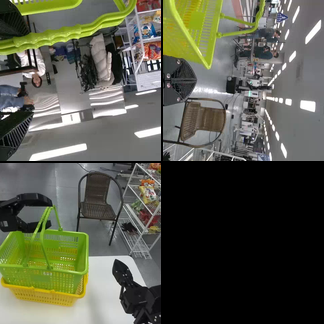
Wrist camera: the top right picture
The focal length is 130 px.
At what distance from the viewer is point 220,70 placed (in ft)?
12.11

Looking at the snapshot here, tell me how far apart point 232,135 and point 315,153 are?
165.27 inches

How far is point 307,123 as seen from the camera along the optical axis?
4.19m

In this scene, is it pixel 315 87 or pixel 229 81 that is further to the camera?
pixel 229 81

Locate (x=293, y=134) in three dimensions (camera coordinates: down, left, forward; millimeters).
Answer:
(2132, -1960, 5290)

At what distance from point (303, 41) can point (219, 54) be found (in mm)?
3618

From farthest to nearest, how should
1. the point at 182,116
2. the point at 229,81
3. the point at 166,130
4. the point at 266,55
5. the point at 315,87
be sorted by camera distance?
1. the point at 266,55
2. the point at 229,81
3. the point at 315,87
4. the point at 166,130
5. the point at 182,116

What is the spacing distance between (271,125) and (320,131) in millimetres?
5433

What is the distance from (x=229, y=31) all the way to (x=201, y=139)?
3.22 meters

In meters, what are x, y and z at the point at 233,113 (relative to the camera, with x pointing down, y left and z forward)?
(1.613, 0.476, 6.505)

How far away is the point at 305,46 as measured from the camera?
5.13m

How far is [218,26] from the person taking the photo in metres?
3.25

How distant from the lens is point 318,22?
410.0cm

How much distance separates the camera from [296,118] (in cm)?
519.2

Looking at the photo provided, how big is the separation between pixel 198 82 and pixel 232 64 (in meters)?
2.66

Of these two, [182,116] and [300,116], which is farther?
[300,116]

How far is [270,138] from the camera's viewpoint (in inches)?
330.74

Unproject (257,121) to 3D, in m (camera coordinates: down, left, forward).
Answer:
(2.673, -0.943, 8.725)

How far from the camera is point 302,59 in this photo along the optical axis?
5.20 metres

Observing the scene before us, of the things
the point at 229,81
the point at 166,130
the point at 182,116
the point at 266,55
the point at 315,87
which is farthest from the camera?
the point at 266,55

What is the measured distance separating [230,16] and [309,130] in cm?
421.8

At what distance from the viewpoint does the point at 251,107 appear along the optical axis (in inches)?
338.56

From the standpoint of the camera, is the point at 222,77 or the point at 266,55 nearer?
the point at 222,77
